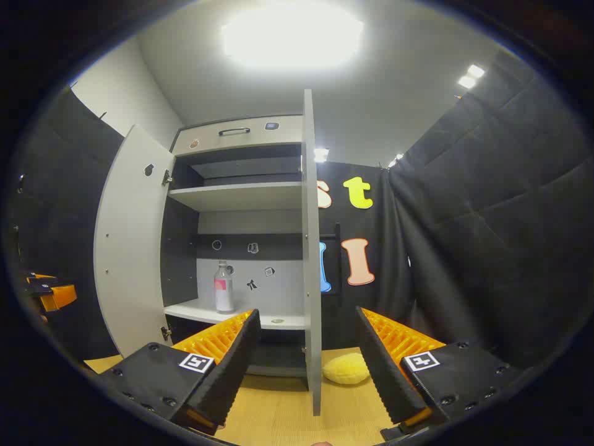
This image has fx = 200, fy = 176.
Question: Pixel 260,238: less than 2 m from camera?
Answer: yes

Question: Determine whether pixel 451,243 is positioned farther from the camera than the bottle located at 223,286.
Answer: yes

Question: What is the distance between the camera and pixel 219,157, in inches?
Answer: 28.1

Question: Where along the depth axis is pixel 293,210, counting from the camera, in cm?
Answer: 89.5

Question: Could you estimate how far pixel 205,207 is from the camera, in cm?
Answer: 84.0

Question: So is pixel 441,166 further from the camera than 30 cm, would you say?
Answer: yes

